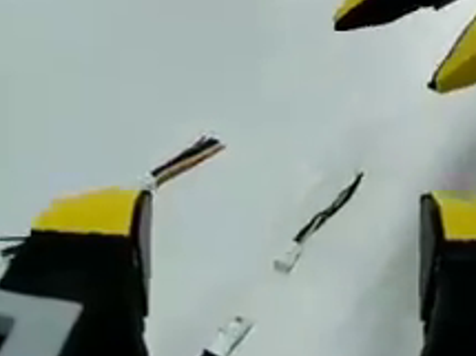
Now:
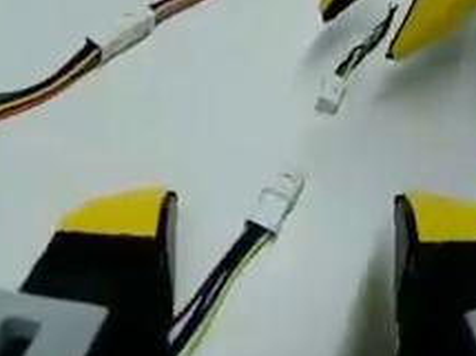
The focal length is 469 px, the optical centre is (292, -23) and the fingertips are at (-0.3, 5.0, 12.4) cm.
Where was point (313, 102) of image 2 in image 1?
[272, 261]
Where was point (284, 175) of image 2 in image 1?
[236, 319]
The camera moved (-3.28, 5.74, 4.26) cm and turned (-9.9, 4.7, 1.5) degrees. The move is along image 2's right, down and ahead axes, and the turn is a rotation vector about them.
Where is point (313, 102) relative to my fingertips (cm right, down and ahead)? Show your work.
Same point in image 1: (272, 261)
Lens distortion: large, but it mostly cancels out here
Corrected for the turn = (272, 261) rotated by (9.9, -4.7, -1.5) degrees = (242, 162)
Disparity in x = 242 - 313 = -71 px
Pixels from centre = 242 - 292 = -50 px
Depth = (focal length * move right - pixels from centre * move ahead) / disparity = (469 * (-3.28) - (-50) * 4.26) / (-71) = (-1538.32 - (-213)) / (-71) = -1325.32 / (-71) = 18.7 cm
Right of the camera = (x - centre x) * depth / focal length = (313 - 292) * 18.7 / 469 = 0.8 cm
Down from the camera = (y - centre y) * depth / focal length = (102 - (-23)) * 18.7 / 469 = 5.0 cm
From the fingertips = (right, down, depth) - fingertips = (0.8, 5.0, 18.7) - (-0.3, 5.0, 12.4) = (1.1, 0.0, 6.3) cm
Between the fingers? no
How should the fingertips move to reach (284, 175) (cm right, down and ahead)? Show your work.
Same point in image 1: (236, 319)
Lens distortion: too large to triangulate
Depth by eye: about 14.8 cm
Right of the camera: about -0.3 cm
Down from the camera: about 6.7 cm
From the fingertips = (right, down, depth) - fingertips = (-0.3, 6.7, 14.8) - (-0.3, 5.0, 12.4) = (0.0, 1.7, 2.4) cm
Between the fingers? no
